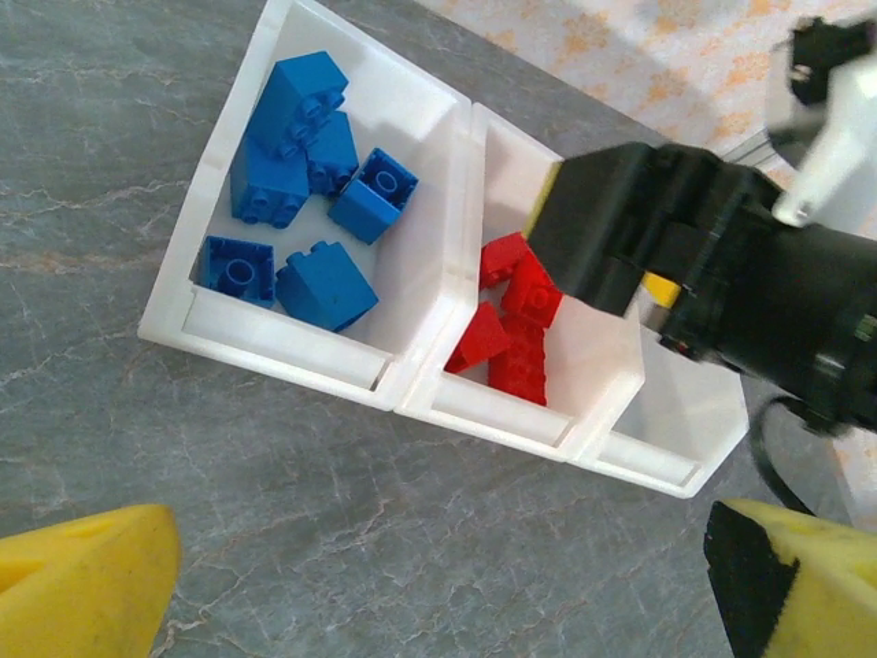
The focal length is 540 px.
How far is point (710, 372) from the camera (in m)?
0.386
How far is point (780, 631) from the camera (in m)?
0.074
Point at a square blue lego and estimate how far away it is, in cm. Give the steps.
Location: (324, 291)
Edge pixels: (296, 253), (347, 326)
Size in the image = sqrt((347 - 296)**2 + (326 - 253)**2) = 89 px
Actual size ~ 4.4 cm
Distance from the camera = focal length * actual size / size in the image = 540 * 4.4 / 89 = 26.7 cm
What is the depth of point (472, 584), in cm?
29.0
